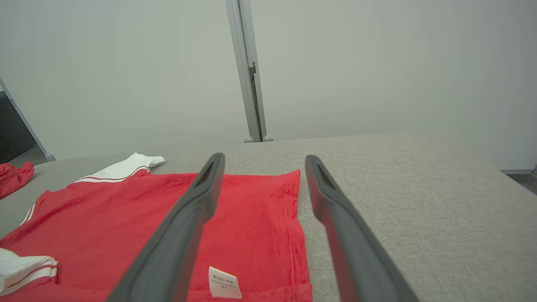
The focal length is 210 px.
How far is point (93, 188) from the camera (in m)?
0.334
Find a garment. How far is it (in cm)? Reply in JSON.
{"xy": [92, 222], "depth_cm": 26.9}
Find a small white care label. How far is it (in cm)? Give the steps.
Location: (222, 281)
Edge pixels: (209, 281), (238, 283)
Size in the image = sqrt((238 - 209)**2 + (283 - 281)**2) = 29 px
Actual size ~ 2.4 cm
Depth = focal length * actual size / size in the image = 210 * 2.4 / 29 = 17.4 cm
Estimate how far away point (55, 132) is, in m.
0.852
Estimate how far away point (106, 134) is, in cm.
82.4
